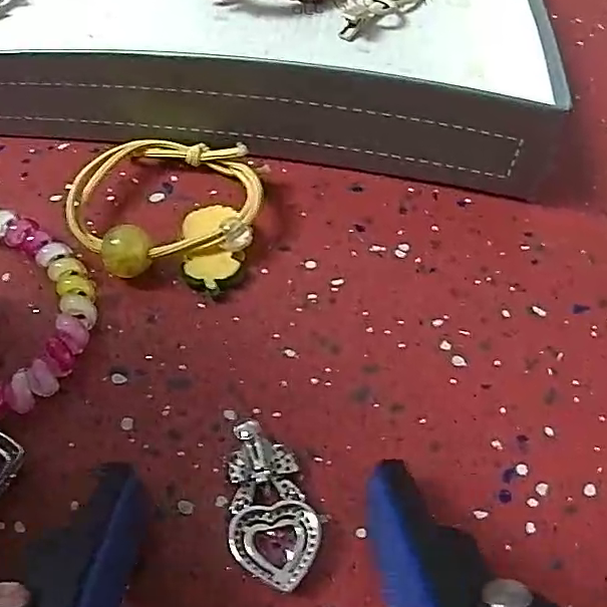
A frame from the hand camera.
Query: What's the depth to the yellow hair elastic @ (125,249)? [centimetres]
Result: Roughly 15.1 centimetres from the viewpoint.
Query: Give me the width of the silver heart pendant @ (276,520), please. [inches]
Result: Approximately 0.7 inches.
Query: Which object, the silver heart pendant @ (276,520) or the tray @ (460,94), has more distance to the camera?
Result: The tray is deeper.
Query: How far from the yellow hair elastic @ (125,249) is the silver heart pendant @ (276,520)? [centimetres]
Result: Straight line: 7.5 centimetres.
